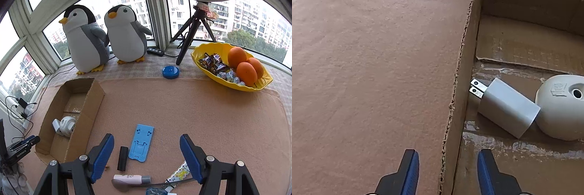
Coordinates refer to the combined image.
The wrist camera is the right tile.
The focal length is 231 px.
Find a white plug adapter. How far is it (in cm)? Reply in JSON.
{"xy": [505, 107], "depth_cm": 17.7}
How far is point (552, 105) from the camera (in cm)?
17.4
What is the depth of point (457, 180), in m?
0.179
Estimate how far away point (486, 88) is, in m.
0.197
